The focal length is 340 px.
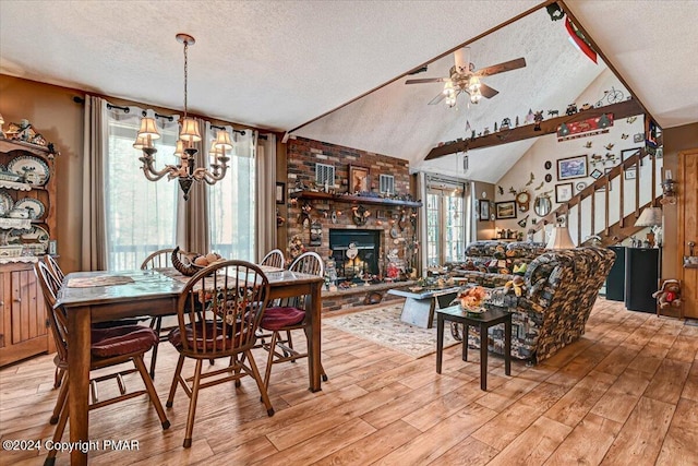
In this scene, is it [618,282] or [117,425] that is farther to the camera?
[618,282]

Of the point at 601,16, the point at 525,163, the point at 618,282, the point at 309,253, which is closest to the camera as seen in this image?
the point at 601,16

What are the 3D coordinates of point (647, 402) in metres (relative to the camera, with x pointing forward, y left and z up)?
(2.24, -1.98, -1.12)

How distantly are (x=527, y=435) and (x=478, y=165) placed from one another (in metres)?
6.81

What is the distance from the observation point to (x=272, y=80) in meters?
3.26

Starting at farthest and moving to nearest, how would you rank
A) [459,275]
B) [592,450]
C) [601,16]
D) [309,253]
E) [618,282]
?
[618,282] → [459,275] → [309,253] → [601,16] → [592,450]

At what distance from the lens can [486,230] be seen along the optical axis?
8.71 metres

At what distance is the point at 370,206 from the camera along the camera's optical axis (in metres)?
5.97

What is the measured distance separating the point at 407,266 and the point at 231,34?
16.5 ft

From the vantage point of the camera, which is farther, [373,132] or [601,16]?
[373,132]

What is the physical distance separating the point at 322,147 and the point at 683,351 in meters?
4.86

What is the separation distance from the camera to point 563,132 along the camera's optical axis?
4980mm

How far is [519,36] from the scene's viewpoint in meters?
5.14

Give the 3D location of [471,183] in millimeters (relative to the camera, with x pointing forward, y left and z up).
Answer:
(8172, -2973, 1189)

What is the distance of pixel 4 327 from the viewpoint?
283cm

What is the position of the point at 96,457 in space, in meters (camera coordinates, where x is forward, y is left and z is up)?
(1.73, 1.29, -1.15)

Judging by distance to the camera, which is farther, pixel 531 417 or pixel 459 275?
pixel 459 275

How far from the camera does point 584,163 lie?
7340 millimetres

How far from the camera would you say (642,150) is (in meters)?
5.75

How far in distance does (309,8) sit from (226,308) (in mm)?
1988

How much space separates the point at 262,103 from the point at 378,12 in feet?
6.45

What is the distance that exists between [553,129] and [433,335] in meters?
3.89

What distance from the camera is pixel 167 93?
3.58m
